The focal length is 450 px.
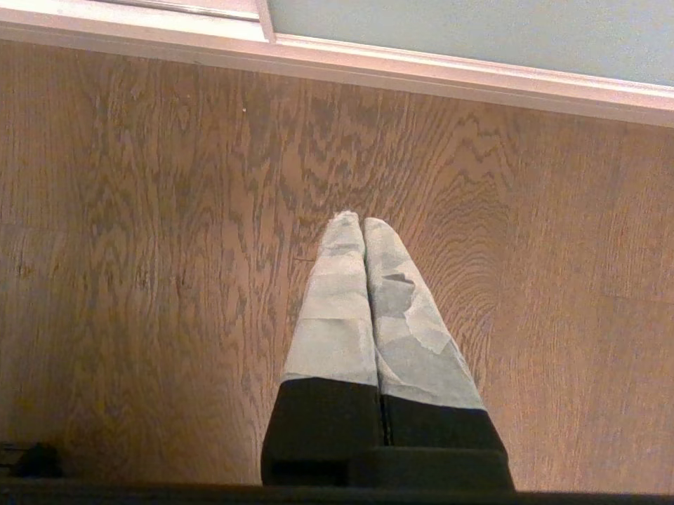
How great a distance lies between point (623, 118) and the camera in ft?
1.82

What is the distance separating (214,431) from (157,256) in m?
0.23

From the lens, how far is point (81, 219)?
527 millimetres

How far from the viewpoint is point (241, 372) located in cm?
55.0

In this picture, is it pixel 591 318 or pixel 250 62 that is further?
pixel 591 318

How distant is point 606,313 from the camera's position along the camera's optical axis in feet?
1.90

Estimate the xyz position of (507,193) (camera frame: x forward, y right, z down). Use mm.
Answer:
(561, 206, -71)

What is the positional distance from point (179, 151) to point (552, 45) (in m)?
0.40

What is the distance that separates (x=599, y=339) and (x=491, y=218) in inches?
8.18

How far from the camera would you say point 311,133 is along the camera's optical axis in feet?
1.77

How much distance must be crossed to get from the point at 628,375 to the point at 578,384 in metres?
0.07

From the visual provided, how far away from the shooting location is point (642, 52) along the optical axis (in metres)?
0.41

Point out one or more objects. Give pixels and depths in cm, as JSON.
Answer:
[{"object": "wood floor", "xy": [76, 245], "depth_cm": 52.8}, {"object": "pale grey-green door", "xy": [533, 34], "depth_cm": 39.8}]

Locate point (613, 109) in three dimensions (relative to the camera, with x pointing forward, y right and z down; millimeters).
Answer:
(530, 316, -165)

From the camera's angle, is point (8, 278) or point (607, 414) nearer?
point (8, 278)

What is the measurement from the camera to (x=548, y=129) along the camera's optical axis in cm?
55.9

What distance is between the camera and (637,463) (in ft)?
1.95

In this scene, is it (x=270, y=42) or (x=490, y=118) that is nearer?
(x=270, y=42)
